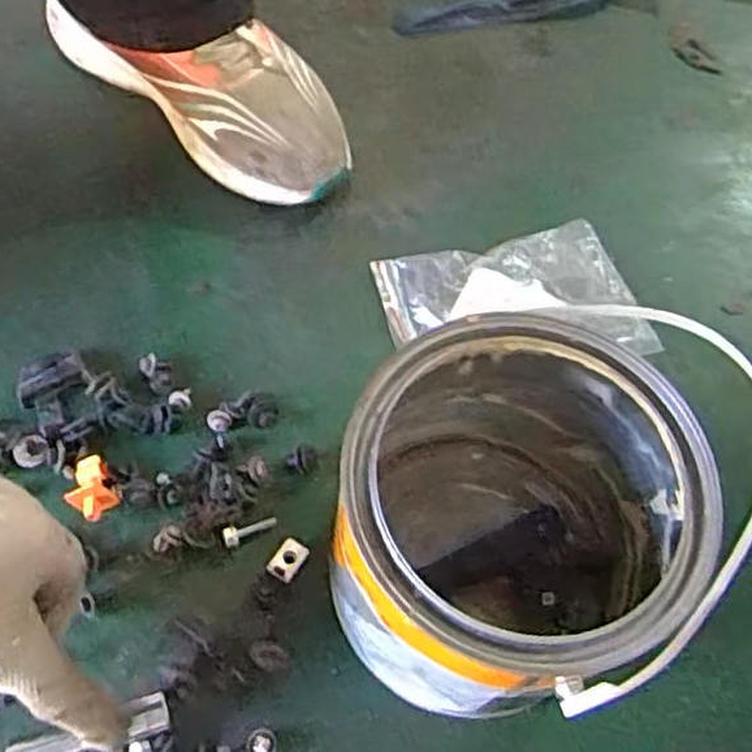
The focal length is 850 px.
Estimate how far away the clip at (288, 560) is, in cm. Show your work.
Edges: (301, 542), (275, 578)
Real size ≈ 2.5 cm
Size in the image = sqrt((301 - 275)^2 + (578 - 542)^2) = 44 px
Distance = focal length * real size / size in the image = 850 * 2.5 / 44 = 48.3 cm
